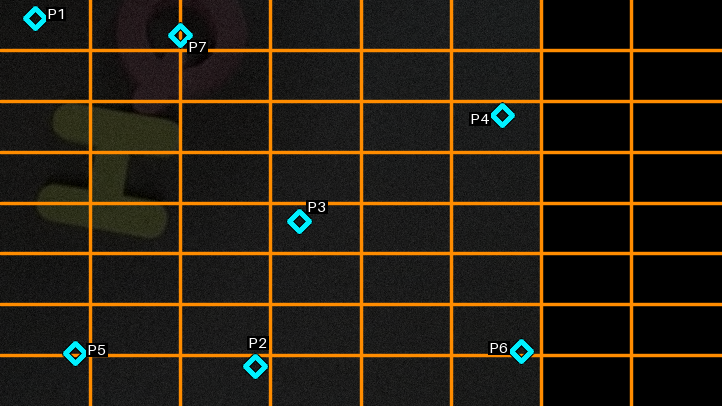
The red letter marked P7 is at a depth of 18.9 cm.
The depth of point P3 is 19.0 cm.
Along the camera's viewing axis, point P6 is 19.8 cm out.
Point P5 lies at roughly 17.7 cm from the camera.
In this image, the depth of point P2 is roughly 18.5 cm.
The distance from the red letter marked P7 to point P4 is 8.6 cm.
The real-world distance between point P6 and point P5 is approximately 11.1 cm.
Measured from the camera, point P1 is 18.2 cm away.
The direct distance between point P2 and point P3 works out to 3.8 cm.
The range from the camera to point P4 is 20.2 cm.
